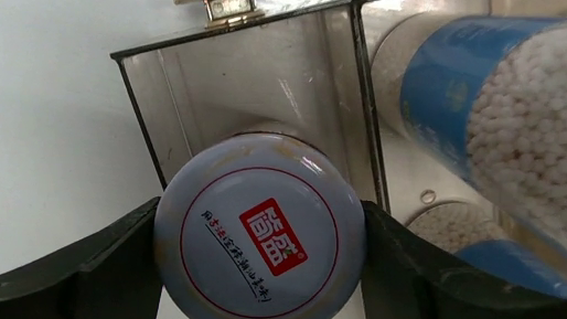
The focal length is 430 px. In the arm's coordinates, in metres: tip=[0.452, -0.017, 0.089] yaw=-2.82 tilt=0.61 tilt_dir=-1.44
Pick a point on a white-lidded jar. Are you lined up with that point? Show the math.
White-lidded jar: pixel (261, 237)
Spot straight below the gripper: (263, 209)
Offset right in the image ~ -0.002 m
Offset up in the image ~ 0.004 m
Image right, in the arm's axes = (cos(yaw), sin(yaw)) = (cos(-2.82), sin(-2.82)) = (-0.949, -0.316)
Image up, in the arm's axes = (-sin(yaw), cos(yaw)) = (0.316, -0.949)
Move = offset right * image right + offset up * image up = -0.002 * (-0.949, -0.316) + 0.004 * (0.316, -0.949) = (0.003, -0.003) m
Target = tip + move = (0.452, -0.017) + (0.003, -0.003) = (0.455, -0.020) m
Distance to move = sqrt(0.003**2 + (-0.003)**2) = 0.004 m
Lined up (within 0.02 m)? 0.004 < 0.02, so yes
